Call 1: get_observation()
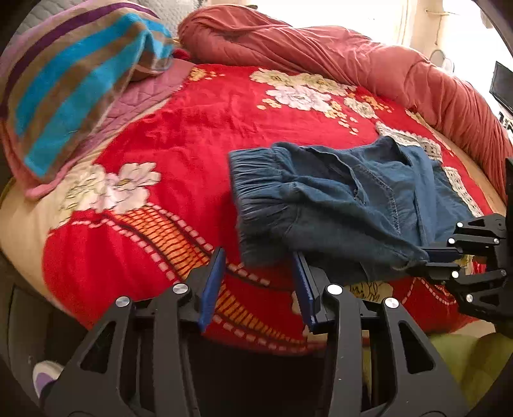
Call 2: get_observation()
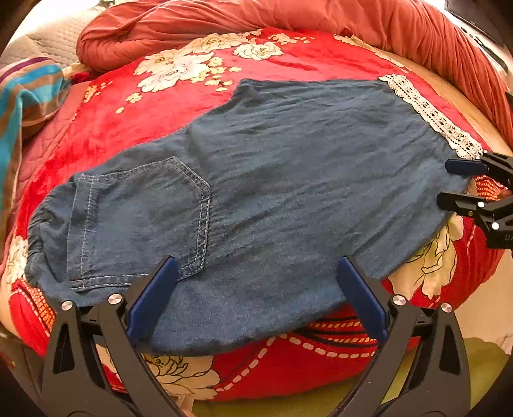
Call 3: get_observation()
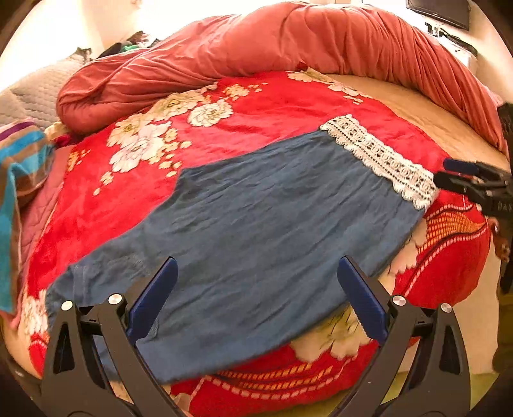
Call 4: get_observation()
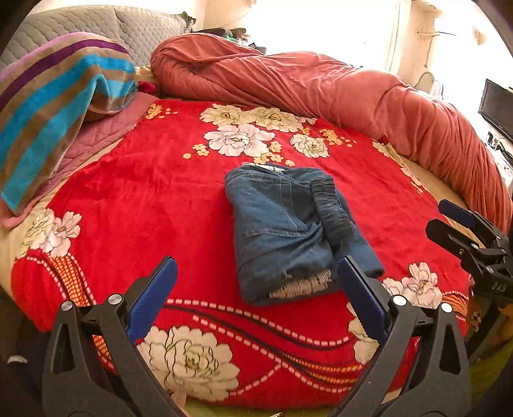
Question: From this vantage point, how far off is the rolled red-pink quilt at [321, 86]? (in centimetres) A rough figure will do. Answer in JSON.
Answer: {"result_cm": 57}

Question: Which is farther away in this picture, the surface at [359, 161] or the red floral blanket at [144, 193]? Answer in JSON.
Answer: {"result": "surface at [359, 161]"}

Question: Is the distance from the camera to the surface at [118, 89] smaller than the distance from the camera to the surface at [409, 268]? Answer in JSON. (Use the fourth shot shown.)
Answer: {"result": false}

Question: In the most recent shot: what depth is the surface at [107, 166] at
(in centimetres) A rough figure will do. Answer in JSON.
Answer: {"result_cm": 30}

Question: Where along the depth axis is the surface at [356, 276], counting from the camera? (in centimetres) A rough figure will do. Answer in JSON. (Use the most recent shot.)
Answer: {"result_cm": 9}

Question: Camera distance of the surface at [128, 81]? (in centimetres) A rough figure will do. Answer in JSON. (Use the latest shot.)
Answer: {"result_cm": 44}

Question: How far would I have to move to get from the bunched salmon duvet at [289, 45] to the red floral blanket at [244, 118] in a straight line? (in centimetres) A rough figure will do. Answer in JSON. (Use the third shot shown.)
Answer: {"result_cm": 39}

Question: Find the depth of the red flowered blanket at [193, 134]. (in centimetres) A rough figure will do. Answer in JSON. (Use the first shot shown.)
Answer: {"result_cm": 28}

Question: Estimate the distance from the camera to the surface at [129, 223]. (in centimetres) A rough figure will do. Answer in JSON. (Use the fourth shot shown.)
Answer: {"result_cm": 23}

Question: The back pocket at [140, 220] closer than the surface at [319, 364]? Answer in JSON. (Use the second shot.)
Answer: {"result": false}

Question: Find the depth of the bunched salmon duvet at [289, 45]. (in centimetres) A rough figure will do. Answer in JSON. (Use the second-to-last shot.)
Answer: {"result_cm": 49}

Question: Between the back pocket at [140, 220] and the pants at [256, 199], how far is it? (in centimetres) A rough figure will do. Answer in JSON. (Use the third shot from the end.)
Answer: {"result_cm": 8}

